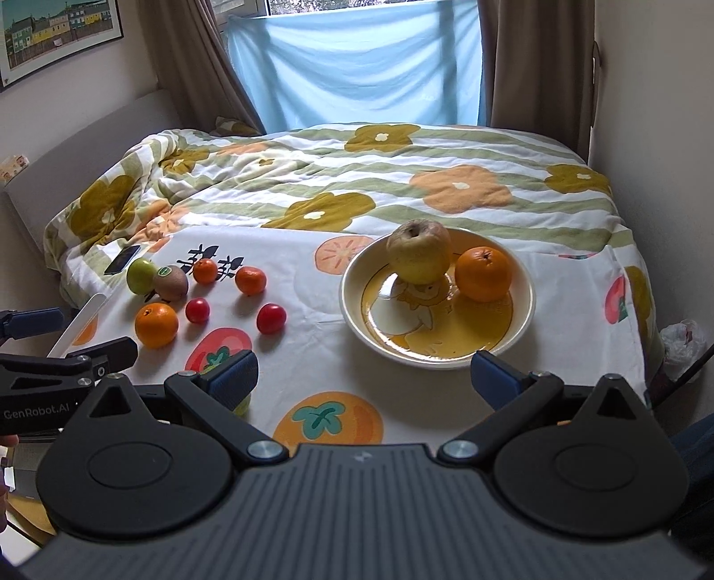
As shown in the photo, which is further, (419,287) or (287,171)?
(287,171)

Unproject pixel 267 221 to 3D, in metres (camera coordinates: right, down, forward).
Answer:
(-0.258, -0.157, 0.885)

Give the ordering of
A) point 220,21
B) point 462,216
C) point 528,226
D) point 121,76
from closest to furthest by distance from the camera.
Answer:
point 528,226
point 462,216
point 121,76
point 220,21

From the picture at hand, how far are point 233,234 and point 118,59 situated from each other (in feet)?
5.160

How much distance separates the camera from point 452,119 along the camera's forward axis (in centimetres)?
146.7

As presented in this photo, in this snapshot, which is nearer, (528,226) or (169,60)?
(528,226)

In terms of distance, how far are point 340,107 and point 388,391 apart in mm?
1592

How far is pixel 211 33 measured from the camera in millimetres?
1228

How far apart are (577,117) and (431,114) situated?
710 mm

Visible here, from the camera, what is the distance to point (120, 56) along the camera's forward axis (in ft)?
3.522

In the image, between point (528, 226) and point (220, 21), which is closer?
point (528, 226)

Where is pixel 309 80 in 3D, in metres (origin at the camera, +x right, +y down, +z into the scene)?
(-0.266, -1.011, 1.476)

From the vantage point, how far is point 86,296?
76.7 cm

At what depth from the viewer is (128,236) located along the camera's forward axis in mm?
935

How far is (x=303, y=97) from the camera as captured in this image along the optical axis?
1.544m

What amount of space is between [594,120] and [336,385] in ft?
4.802

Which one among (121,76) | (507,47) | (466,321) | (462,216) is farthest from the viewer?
(121,76)

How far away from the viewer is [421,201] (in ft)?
2.736

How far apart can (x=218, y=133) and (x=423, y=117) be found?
1.116 m

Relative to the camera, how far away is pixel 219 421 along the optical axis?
6.6cm

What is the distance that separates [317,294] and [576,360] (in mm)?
293

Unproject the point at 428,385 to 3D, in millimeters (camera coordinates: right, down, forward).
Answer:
(60, 95, 284)

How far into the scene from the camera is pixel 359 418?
26.9 centimetres
